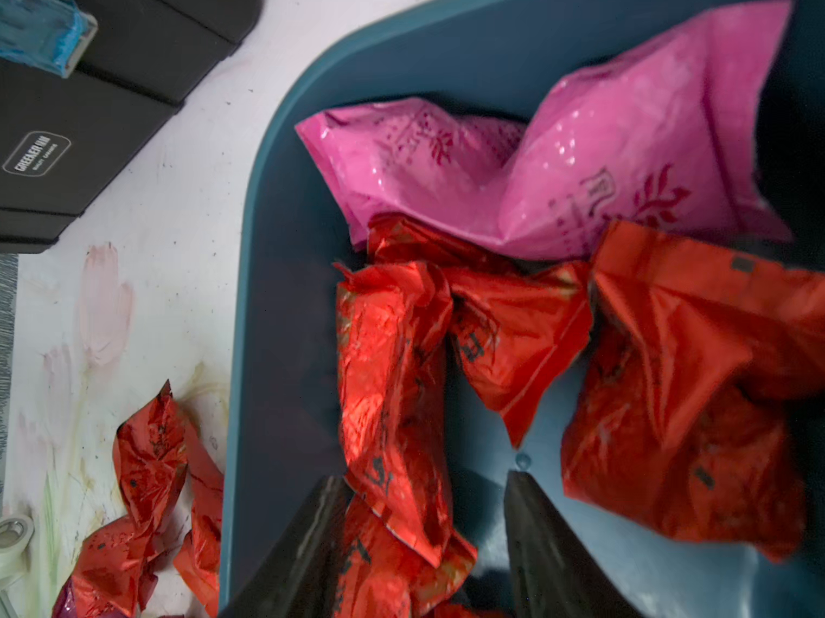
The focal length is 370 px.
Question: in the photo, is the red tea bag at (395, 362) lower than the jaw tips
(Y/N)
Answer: N

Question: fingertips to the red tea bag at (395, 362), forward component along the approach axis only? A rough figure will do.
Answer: 3 cm

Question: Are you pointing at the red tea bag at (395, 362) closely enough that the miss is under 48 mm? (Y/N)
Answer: Y

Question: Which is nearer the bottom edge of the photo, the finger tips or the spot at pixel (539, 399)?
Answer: the finger tips

